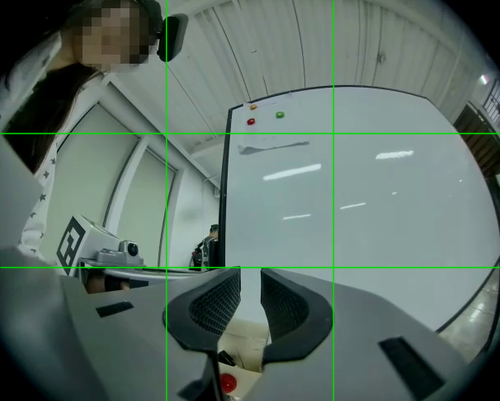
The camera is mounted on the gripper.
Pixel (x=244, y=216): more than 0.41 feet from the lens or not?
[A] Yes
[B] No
A
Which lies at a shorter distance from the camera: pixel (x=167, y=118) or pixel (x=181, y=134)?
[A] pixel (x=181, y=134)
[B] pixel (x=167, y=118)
B
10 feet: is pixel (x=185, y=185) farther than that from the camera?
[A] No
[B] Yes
A
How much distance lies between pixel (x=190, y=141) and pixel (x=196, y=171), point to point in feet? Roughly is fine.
2 feet
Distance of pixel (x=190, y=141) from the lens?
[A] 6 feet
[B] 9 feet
A
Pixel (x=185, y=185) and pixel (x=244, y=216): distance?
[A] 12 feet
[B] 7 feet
B
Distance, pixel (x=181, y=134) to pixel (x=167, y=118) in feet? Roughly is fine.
1 foot
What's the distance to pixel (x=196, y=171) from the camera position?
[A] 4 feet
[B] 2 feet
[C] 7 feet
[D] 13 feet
C
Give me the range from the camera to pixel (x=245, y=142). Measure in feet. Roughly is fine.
1 foot
